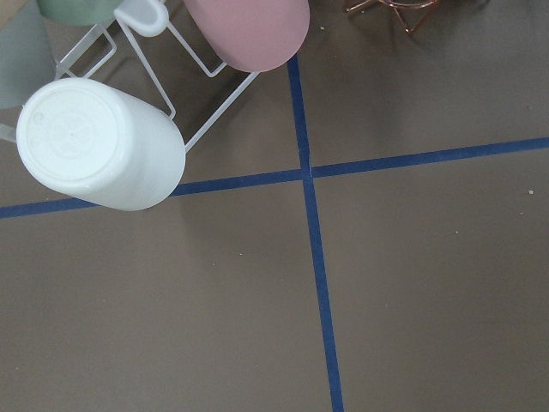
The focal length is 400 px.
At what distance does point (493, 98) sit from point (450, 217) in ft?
0.374

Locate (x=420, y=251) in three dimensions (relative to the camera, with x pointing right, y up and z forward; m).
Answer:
(0.130, -0.039, 0.355)

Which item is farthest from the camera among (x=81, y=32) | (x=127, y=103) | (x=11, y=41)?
(x=81, y=32)

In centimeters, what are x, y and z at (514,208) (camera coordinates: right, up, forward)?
(21.4, 0.0, 35.6)

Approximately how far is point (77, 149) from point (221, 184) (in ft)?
0.557

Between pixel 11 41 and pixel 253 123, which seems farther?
pixel 253 123

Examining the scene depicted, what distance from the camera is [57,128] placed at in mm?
190

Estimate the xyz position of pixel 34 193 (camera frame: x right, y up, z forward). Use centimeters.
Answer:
(-21.1, 1.3, 35.1)

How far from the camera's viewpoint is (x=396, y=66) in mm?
356

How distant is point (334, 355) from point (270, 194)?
0.154m

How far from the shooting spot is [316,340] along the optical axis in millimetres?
353

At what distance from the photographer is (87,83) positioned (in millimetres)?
191

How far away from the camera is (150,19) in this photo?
19.6cm

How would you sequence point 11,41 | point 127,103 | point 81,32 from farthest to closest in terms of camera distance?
point 81,32
point 11,41
point 127,103

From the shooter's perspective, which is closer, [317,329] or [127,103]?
[127,103]

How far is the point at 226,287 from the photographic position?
1.157 feet

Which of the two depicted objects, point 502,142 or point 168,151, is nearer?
point 168,151

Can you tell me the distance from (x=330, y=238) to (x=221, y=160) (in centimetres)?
11.8

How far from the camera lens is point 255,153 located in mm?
354

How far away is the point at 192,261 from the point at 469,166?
26.1 centimetres

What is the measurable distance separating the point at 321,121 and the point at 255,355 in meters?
0.216

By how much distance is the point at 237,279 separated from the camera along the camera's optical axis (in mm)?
353

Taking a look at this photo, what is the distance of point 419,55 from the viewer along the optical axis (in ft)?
1.168
